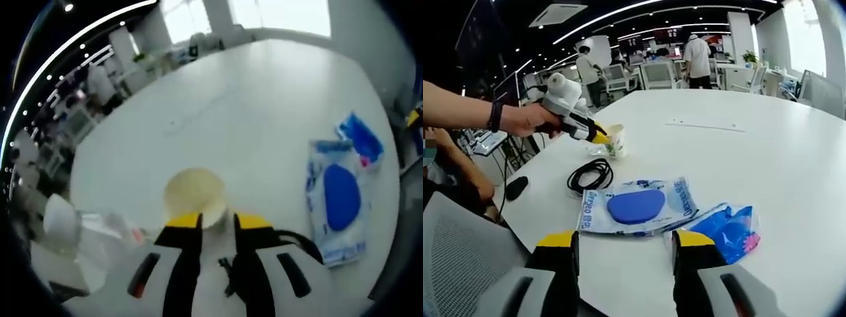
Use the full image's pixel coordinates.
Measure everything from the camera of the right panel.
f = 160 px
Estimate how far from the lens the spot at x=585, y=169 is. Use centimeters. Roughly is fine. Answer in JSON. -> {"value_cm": 42}
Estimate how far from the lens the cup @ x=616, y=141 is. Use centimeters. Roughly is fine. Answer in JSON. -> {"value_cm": 42}
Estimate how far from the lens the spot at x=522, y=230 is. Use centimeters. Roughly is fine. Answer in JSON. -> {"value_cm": 28}
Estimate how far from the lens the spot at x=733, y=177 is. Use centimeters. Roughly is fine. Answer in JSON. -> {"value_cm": 30}
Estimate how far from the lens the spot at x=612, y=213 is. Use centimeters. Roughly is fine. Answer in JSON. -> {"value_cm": 28}
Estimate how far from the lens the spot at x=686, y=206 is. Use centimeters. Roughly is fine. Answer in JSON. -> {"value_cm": 26}
